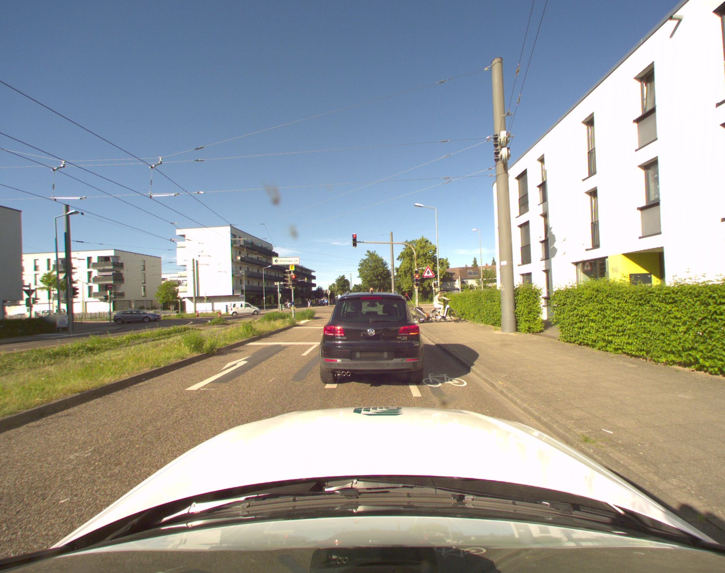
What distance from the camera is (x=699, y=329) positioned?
4.56 m

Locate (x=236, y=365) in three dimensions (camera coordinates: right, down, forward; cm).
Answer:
(-291, 181, 695)

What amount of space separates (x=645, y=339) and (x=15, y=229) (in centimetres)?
3601

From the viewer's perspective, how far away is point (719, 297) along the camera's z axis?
4.26m

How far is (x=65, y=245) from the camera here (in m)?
25.0

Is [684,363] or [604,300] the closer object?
[684,363]

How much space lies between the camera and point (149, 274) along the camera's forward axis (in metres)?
70.0

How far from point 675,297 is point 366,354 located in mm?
5441

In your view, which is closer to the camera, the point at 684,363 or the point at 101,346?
the point at 684,363

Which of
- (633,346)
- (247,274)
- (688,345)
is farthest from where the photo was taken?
(247,274)

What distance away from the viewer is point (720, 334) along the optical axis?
4.27 meters

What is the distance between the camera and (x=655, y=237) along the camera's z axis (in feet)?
28.9

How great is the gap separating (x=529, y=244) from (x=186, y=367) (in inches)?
673

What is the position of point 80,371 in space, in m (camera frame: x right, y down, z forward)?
(-6.00, 1.79, 6.49)

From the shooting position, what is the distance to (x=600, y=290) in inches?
260

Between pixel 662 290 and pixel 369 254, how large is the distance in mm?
64099

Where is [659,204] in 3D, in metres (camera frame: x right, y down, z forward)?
(8.97, -2.44, 8.66)

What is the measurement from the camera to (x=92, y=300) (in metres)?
61.3

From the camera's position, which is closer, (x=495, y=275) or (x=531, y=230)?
(x=531, y=230)

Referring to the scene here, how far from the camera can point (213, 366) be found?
699 centimetres

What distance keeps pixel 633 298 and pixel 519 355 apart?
2440 millimetres

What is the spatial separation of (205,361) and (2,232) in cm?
2667

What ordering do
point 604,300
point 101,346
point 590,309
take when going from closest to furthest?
point 604,300 → point 590,309 → point 101,346
